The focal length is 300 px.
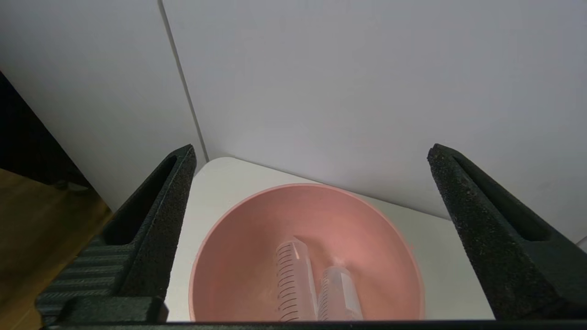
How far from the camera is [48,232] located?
1205mm

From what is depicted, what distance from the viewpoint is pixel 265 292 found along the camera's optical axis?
25.0cm

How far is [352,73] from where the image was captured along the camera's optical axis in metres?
0.24

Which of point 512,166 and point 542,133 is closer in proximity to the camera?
point 542,133

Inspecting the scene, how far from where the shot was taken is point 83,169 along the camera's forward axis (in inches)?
24.62

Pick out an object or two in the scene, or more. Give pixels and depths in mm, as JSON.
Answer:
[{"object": "pink bowl", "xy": [238, 238], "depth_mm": 240}]

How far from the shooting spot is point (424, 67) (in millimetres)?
214

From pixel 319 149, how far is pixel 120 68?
24.7 cm

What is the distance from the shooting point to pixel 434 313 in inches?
9.75

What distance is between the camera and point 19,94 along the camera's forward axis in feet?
1.67

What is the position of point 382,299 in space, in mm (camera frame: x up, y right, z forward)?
(-102, 68, 219)

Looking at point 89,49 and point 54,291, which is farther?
point 89,49

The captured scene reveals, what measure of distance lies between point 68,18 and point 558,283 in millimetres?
425

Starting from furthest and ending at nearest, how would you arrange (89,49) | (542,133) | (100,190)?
1. (100,190)
2. (89,49)
3. (542,133)

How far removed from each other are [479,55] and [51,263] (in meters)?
1.46

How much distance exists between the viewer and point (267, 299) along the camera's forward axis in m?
0.25

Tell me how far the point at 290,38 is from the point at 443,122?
141 mm

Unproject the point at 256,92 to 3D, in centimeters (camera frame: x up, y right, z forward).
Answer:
(6.9, -3.4, 28.9)
